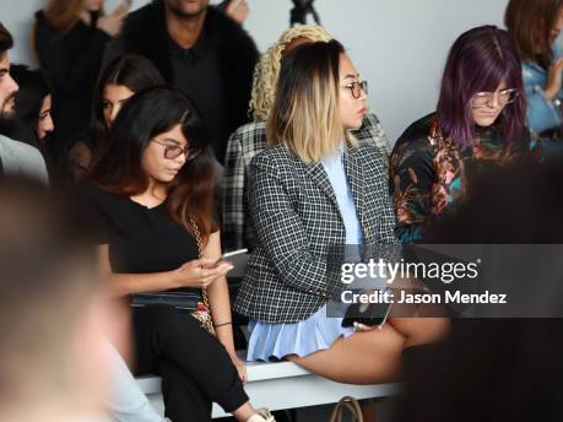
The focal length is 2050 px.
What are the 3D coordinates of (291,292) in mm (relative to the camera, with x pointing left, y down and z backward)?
(-31, 257, -6473)

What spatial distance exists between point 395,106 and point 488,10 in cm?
65

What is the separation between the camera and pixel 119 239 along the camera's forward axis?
621 centimetres

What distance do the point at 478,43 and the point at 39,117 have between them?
1815 mm

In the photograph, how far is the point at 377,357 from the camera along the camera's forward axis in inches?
255

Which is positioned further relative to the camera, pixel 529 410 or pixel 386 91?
pixel 386 91

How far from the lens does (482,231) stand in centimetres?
168

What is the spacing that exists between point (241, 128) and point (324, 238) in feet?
4.72

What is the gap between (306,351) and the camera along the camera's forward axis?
6.40m

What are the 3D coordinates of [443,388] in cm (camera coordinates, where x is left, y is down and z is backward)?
(-13, 14, -166)

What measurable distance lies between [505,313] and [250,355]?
16.0ft

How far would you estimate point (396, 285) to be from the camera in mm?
6786

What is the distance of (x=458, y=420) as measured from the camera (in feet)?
5.53

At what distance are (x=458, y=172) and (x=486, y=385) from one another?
217 inches

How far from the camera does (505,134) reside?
7.35 metres

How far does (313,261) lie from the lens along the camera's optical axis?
6.45m

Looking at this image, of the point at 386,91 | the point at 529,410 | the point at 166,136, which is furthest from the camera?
the point at 386,91

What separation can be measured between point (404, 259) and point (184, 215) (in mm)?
868

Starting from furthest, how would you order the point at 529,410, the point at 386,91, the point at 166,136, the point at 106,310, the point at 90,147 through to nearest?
the point at 386,91
the point at 90,147
the point at 166,136
the point at 106,310
the point at 529,410

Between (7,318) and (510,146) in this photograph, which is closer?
(7,318)

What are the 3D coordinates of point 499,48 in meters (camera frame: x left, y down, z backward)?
(-0.77, -0.58, -7.29)

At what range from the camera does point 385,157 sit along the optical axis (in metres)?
7.80

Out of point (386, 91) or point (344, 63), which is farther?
point (386, 91)
